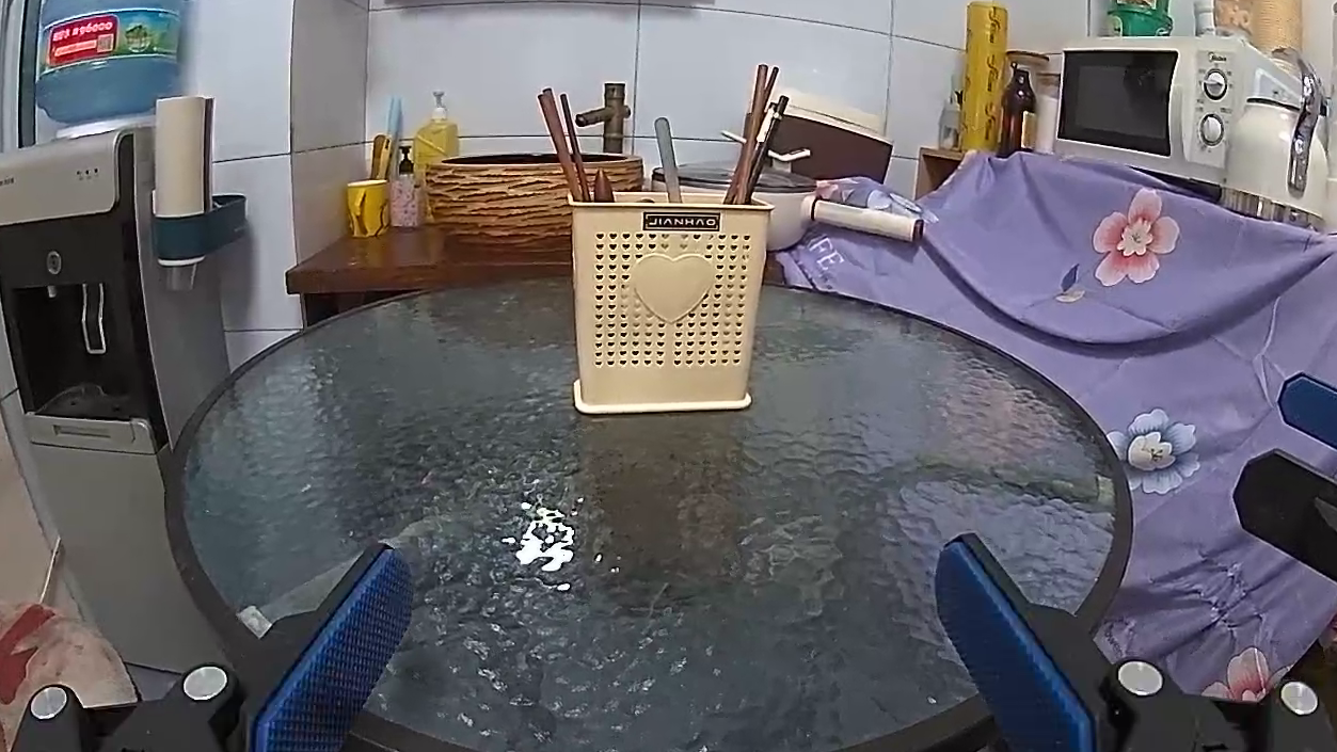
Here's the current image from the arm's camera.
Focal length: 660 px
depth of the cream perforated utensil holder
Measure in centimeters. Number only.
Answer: 46.4
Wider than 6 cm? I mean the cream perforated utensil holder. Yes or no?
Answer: yes
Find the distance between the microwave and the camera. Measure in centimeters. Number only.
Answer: 82.4
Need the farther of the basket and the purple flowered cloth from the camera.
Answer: basket
